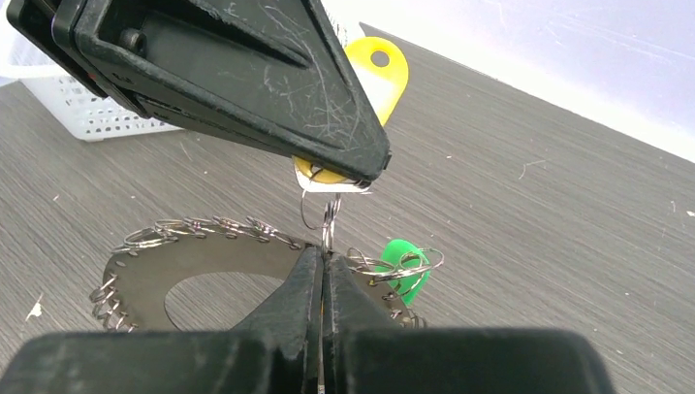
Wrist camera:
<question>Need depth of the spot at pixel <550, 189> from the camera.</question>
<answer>The range from the camera to the spot at pixel <550, 189> is 46.4cm.</answer>
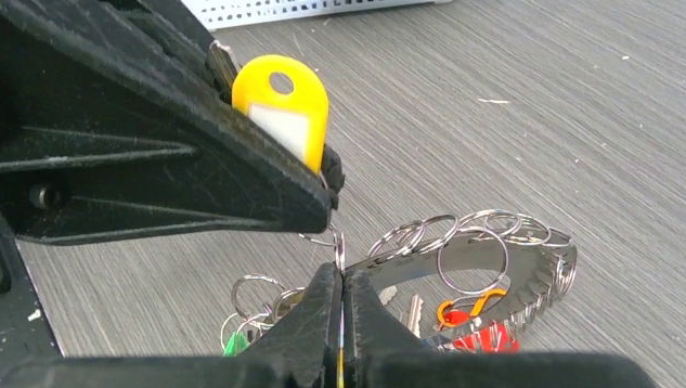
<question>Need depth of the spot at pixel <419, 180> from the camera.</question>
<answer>The range from the camera to the spot at pixel <419, 180> is 35.5cm.</answer>
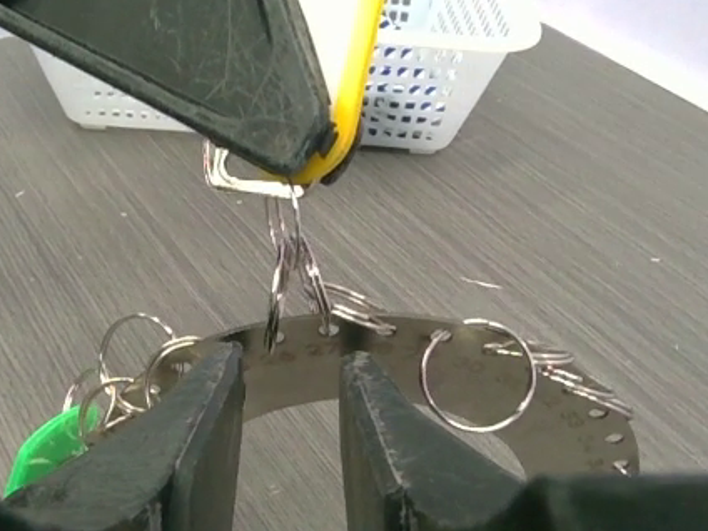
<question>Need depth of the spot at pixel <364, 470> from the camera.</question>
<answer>The range from the camera to the spot at pixel <364, 470> is 9.6cm.</answer>
